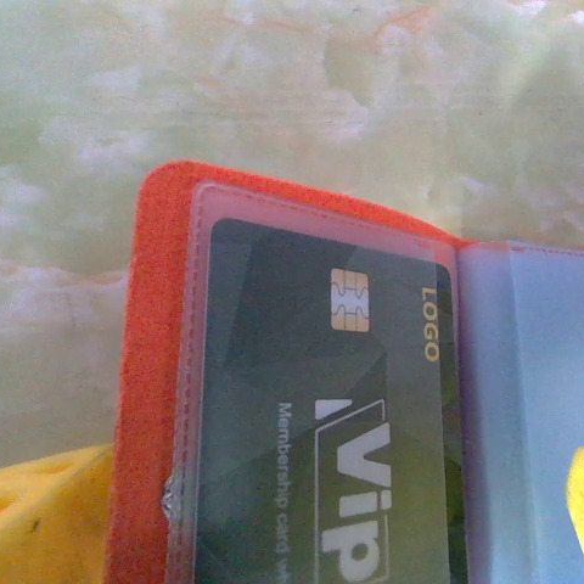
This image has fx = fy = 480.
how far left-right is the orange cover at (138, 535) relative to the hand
3.0 cm to the left
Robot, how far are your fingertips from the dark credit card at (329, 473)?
1.7 cm
